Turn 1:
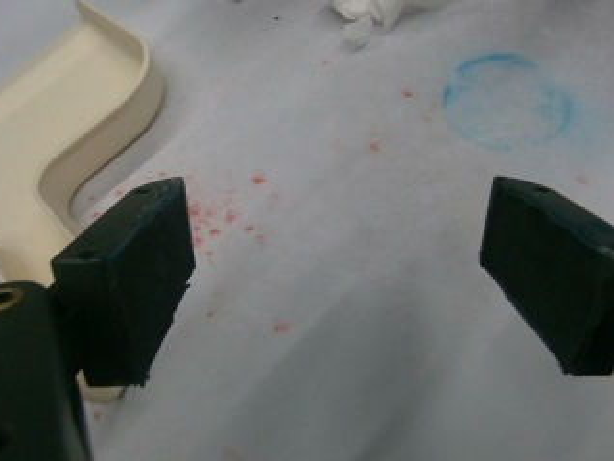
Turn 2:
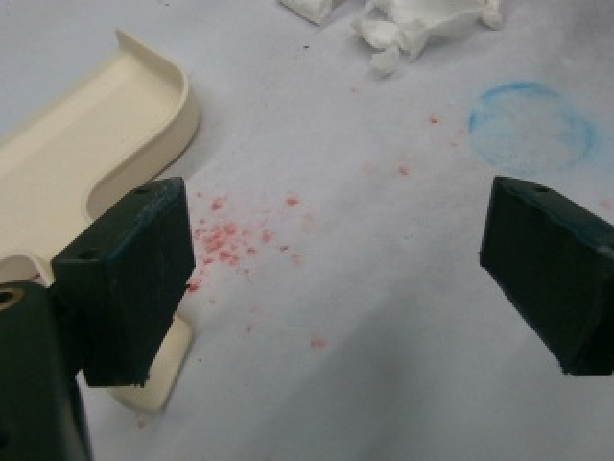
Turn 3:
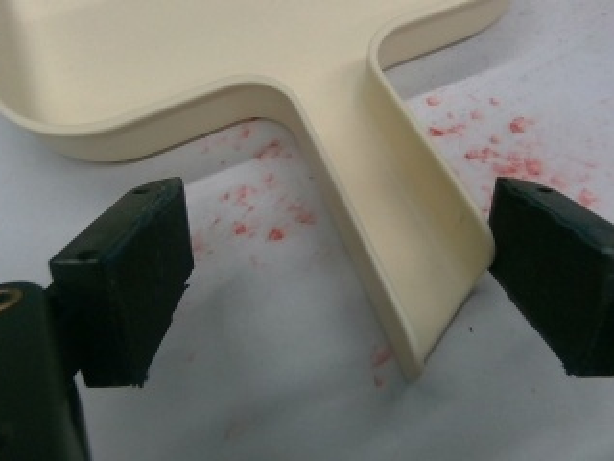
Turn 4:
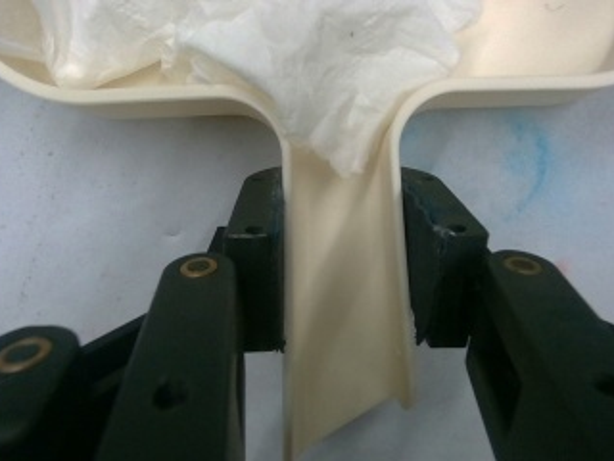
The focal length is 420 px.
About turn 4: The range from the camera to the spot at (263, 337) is 7.5 centimetres.
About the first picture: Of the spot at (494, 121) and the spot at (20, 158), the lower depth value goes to the spot at (494, 121).
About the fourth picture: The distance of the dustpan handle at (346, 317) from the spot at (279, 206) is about 3.1 centimetres.
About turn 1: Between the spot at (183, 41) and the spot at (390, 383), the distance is 18.8 centimetres.
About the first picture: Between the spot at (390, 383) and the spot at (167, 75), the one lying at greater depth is the spot at (167, 75).
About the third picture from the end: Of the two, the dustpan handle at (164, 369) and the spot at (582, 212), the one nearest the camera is the spot at (582, 212).
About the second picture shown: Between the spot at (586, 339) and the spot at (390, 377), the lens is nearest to the spot at (586, 339).
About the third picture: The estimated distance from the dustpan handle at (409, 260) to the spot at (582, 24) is 10.5 centimetres.
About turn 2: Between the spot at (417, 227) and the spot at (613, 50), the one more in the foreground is the spot at (417, 227).
